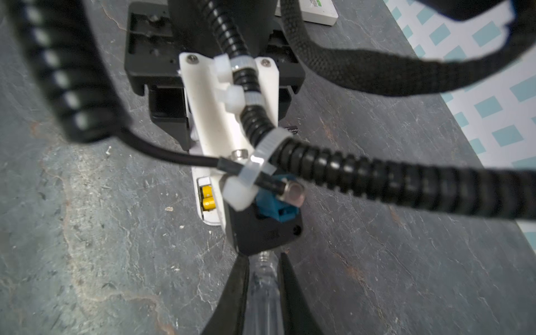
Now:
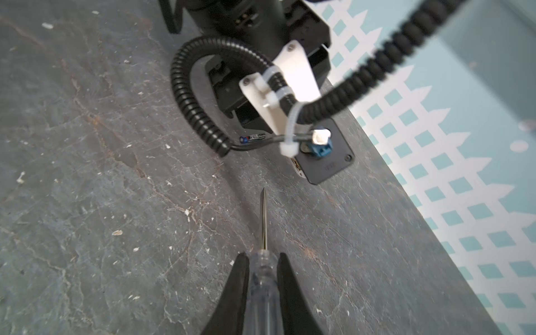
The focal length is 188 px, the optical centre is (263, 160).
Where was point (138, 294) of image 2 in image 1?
[178, 267]
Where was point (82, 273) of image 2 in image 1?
[140, 237]
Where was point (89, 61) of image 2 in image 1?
hidden
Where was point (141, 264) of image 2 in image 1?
[184, 241]
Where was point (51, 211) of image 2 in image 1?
[125, 181]
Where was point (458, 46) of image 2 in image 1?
out of view
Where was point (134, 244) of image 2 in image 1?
[180, 221]
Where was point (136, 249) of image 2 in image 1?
[181, 227]
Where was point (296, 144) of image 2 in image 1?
moved
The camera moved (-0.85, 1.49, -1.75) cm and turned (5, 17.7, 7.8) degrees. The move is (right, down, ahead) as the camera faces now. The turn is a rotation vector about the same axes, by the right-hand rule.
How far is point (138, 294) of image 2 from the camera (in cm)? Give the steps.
In image 1: (178, 267)
Lens distortion: small, but non-square pixels can throw off triangulation
Depth by eye ~ 14.2 cm
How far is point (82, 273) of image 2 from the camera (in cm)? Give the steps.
In image 1: (140, 237)
Lens distortion: small, but non-square pixels can throw off triangulation
Depth by eye ~ 13.2 cm
